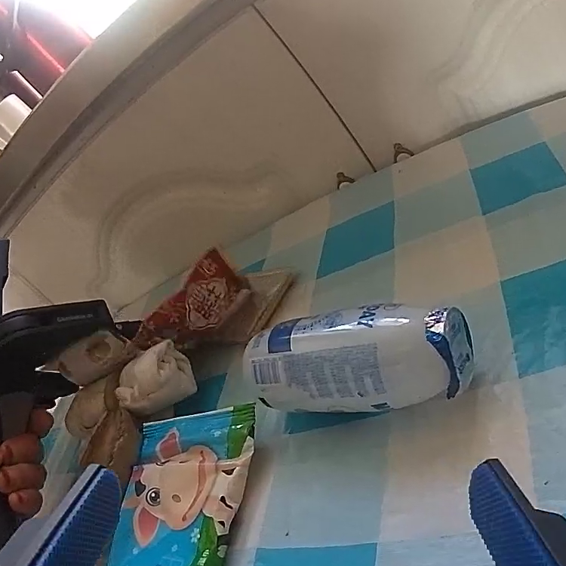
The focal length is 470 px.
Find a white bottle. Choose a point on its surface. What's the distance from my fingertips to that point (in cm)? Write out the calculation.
Where the fingertips would meet: at (303, 469), depth ≈ 12.9 cm
White bottle: at (369, 357), depth ≈ 16.3 cm
Ahead = object depth − fingertip depth = 16.3 − 12.9 = 3.4 cm
Right of the fingertips ≈ 2.4 cm
Down from the fingertips ≈ -3.1 cm
Total distance = √(ahead² + right² + down²) = √(3.4² + 2.4² + (-3.1)²) = 5.2 cm
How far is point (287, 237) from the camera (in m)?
0.355
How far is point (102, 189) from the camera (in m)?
0.389
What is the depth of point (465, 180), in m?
0.265
